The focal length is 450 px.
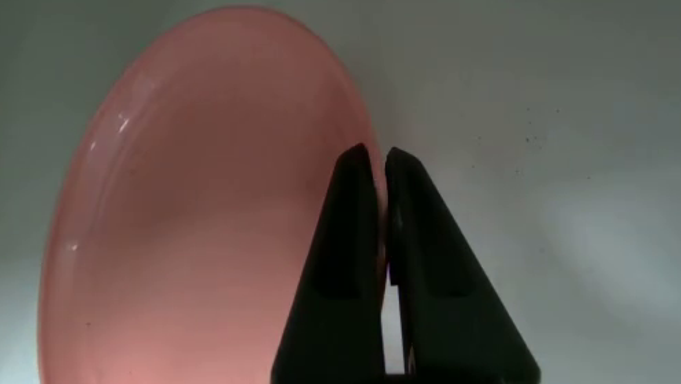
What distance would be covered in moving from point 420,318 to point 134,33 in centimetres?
26.9

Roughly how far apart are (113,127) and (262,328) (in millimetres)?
102

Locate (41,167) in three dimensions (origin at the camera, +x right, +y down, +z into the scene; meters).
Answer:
(-0.164, -0.014, 0.247)

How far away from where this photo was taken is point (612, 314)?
13.5 centimetres

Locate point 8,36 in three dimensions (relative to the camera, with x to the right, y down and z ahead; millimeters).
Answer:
(-232, -109, 312)

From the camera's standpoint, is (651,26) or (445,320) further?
(651,26)

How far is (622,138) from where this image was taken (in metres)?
0.158

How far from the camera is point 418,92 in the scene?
193 mm

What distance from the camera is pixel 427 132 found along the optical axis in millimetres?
183

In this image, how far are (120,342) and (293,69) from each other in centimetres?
12.8

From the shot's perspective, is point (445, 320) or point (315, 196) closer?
point (445, 320)

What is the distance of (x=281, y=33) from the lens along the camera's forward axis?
0.148m

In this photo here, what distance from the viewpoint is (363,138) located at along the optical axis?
0.422ft

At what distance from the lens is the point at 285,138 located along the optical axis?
0.511ft

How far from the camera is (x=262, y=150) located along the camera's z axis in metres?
0.161

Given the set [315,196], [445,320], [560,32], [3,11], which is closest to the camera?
[445,320]

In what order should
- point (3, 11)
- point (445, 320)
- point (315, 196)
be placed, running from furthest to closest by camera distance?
point (3, 11) → point (315, 196) → point (445, 320)

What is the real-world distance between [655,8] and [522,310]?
0.449ft

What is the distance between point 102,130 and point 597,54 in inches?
7.98

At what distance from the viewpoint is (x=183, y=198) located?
0.177 meters

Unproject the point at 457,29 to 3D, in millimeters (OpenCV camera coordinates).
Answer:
(53, -74, 202)

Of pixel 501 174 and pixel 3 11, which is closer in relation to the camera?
pixel 501 174

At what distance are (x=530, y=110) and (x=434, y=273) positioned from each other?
112mm
